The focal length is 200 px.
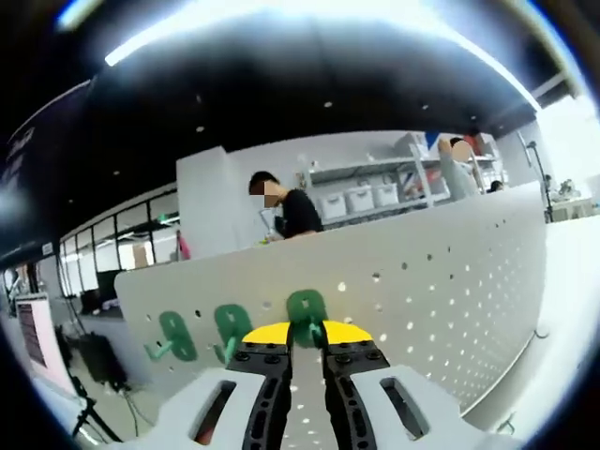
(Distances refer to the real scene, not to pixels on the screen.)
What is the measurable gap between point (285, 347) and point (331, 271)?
0.062 metres

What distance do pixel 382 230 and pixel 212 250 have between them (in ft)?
8.080

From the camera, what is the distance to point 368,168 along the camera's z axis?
2353mm

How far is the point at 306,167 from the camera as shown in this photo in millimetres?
2045

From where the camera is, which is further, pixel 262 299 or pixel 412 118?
pixel 412 118

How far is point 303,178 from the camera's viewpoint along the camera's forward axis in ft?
8.557

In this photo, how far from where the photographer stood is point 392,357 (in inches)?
5.06

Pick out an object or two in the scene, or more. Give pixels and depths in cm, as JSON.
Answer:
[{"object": "pegboard", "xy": [450, 281], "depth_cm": 13.8}, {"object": "green hook", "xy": [305, 312], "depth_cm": 12.5}]

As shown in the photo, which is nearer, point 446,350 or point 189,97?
point 446,350

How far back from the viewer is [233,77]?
1430mm

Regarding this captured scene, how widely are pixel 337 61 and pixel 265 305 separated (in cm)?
221.2

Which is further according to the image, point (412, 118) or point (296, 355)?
point (412, 118)

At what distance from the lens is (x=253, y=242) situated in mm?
2547

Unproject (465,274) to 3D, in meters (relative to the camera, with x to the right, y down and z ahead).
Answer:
(0.155, 0.044, 0.140)

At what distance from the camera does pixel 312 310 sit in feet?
0.410

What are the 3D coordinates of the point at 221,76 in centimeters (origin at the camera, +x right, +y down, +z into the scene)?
(-78.1, -145.2, 137.0)

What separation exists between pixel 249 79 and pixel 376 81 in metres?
1.429

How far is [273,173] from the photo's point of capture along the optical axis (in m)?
2.621
